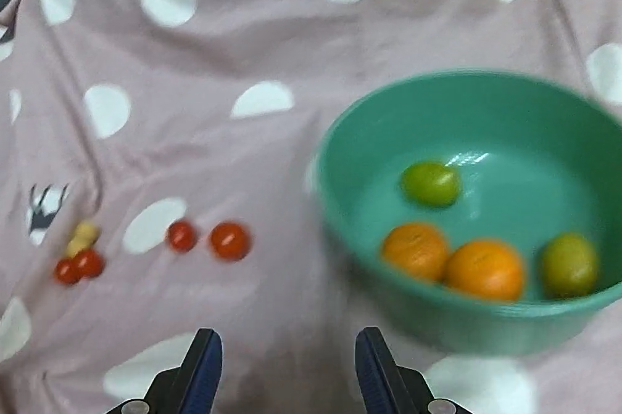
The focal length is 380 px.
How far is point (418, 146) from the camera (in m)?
0.276
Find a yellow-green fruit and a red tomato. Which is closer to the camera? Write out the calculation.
Yellow-green fruit: pixel (569, 260), depth ~ 17.1 cm
Red tomato: pixel (230, 241), depth ~ 27.2 cm
Depths: 17.1 < 27.2
Closer: yellow-green fruit
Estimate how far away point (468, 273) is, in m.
0.180
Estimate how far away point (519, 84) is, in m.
0.226
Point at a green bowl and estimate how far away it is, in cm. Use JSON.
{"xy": [545, 162], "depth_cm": 23.9}
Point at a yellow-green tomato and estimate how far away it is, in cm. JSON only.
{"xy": [425, 182], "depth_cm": 25.1}
